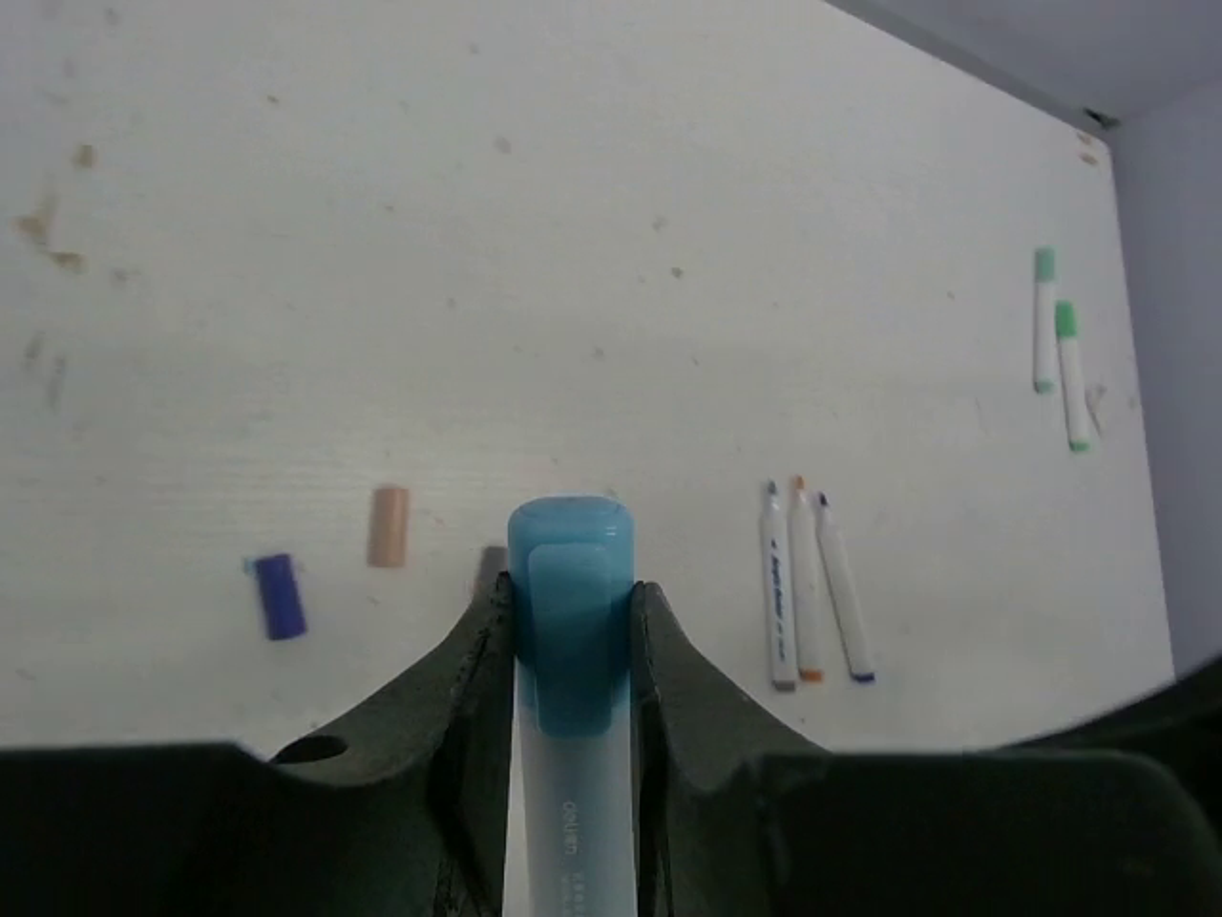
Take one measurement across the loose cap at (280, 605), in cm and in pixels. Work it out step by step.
Physical span: about 3.1 cm
Opposite edges: (270, 556), (288, 639)
Apparent span = sqrt((288 - 270)^2 + (639 - 556)^2) = 85 px
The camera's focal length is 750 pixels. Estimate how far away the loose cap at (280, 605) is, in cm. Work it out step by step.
Depth = focal length * physical span / apparent span = 750 * 3.1 / 85 = 27.4 cm
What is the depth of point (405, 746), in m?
0.072
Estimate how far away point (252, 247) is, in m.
0.278
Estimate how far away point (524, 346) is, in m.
0.336
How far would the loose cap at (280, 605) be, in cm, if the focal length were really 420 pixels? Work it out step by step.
Depth = focal length * physical span / apparent span = 420 * 3.1 / 85 = 15.3 cm
